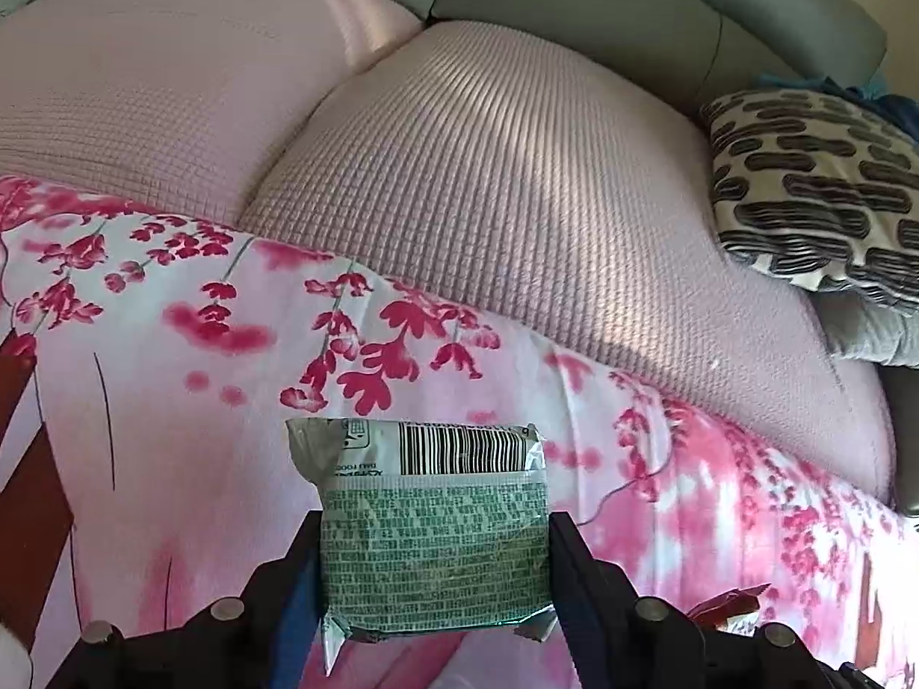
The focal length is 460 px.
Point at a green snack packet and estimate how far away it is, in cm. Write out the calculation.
Position in the image: (432, 549)
Opposite edges: (412, 421), (445, 632)
Apparent size = √((445 − 412)² + (632 − 421)²) = 214 px
Real size ≈ 5.0 cm
Depth = focal length × real size / apparent size = 460 × 5.0 / 214 = 10.7 cm
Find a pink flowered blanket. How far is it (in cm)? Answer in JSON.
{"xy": [138, 378], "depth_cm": 15.5}
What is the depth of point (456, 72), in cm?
33.8
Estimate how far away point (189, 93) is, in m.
0.258
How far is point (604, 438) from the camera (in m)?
0.214
